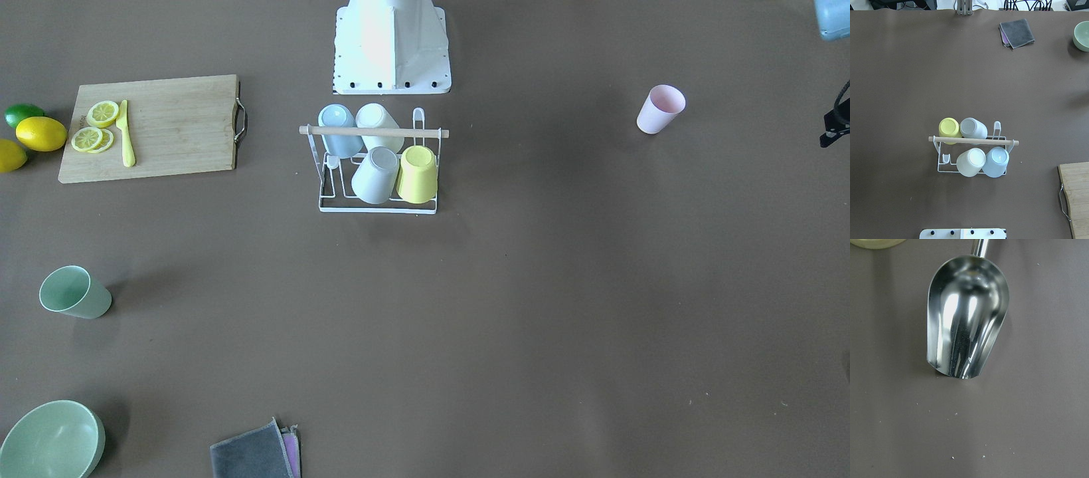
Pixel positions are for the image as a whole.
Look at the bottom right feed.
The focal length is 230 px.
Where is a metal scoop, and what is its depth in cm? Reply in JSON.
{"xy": [965, 318], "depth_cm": 28.3}
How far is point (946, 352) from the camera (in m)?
0.285
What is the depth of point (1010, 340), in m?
0.304
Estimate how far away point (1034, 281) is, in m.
0.309
